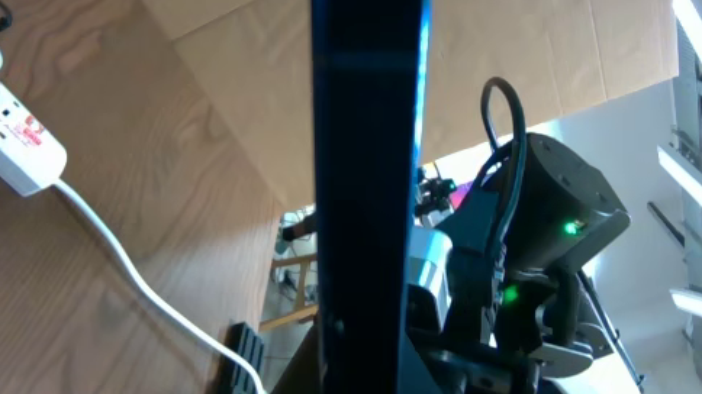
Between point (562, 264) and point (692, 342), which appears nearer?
point (562, 264)

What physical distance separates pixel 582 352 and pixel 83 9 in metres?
0.689

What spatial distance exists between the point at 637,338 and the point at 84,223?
5.441m

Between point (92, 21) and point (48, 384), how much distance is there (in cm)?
46.1

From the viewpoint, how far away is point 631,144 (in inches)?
149.25

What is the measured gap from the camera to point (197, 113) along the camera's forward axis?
0.810 m

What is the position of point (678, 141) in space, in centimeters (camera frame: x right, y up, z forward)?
(261.0, 44.7, 366.9)

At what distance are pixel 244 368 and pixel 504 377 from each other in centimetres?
51.1

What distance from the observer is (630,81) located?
801 millimetres

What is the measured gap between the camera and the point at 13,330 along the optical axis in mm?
397

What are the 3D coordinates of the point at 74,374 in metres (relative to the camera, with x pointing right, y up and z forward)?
(-0.252, -0.162, 0.436)

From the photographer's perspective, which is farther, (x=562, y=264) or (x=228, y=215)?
(x=228, y=215)

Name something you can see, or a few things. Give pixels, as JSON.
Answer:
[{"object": "white cord", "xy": [141, 286]}]

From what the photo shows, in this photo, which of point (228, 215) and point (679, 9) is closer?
point (228, 215)

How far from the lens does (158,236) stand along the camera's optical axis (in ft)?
2.000

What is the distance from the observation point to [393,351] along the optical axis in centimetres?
6.1

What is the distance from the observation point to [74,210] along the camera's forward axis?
498 millimetres

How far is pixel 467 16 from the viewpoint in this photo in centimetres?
74.0
